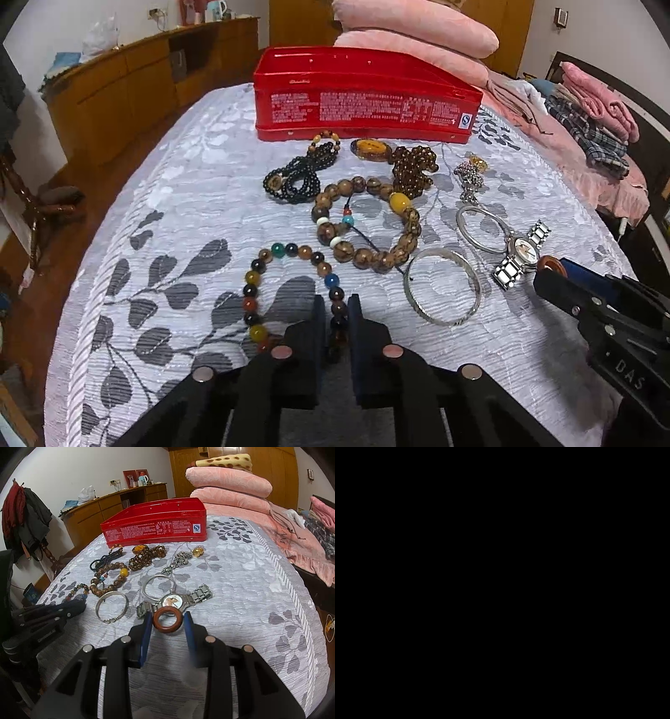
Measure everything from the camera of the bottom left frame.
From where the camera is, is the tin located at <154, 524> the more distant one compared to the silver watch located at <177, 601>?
Yes
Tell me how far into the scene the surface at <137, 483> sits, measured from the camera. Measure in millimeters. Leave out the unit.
1729
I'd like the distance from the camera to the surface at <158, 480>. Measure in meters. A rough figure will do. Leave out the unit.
2.54
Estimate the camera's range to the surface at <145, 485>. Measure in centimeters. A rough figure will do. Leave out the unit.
181
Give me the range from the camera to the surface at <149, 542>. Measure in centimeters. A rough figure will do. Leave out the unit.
27
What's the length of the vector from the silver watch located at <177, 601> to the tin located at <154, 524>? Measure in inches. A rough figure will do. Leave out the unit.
7
